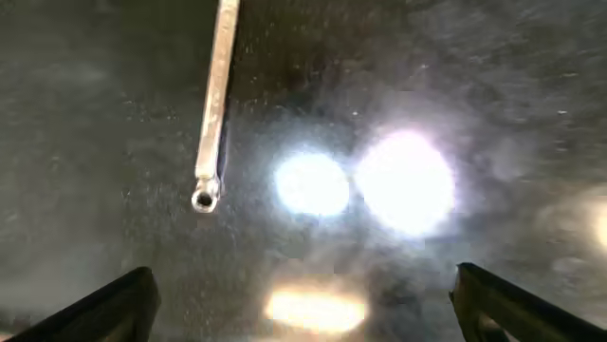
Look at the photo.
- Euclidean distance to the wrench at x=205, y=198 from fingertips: 15 cm
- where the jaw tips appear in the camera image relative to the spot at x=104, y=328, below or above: above
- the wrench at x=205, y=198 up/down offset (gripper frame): down by 5 cm
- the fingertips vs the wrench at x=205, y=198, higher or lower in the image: lower
